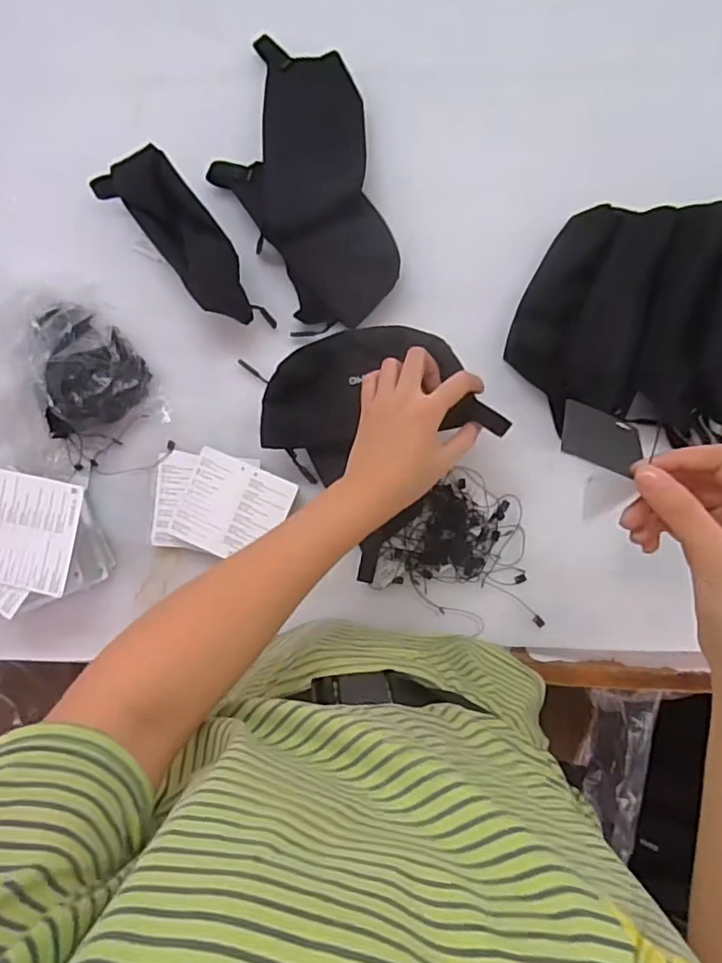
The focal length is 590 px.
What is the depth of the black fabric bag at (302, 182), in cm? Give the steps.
Opposite edges: (259, 37), (329, 328)
Real span ≈ 28.9 cm
Span in the image = √((329 - 259)² + (328 - 37)²) = 299 px
Depth = focal length × real span / span in the image = 590 × 28.9 / 299 = 57.0 cm
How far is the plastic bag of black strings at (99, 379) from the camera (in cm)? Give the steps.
Opposite edges: (65, 304), (65, 439)
Real span ≈ 12.7 cm
Span in the image = 439 - 304 = 135 px
Depth = focal length × real span / span in the image = 590 × 12.7 / 135 = 55.5 cm
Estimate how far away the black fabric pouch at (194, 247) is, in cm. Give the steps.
Opposite edges: (117, 162), (274, 327)
Real span ≈ 21.7 cm
Span in the image = √((274 - 117)² + (327 - 162)²) = 228 px
Depth = focal length × real span / span in the image = 590 × 21.7 / 228 = 56.2 cm
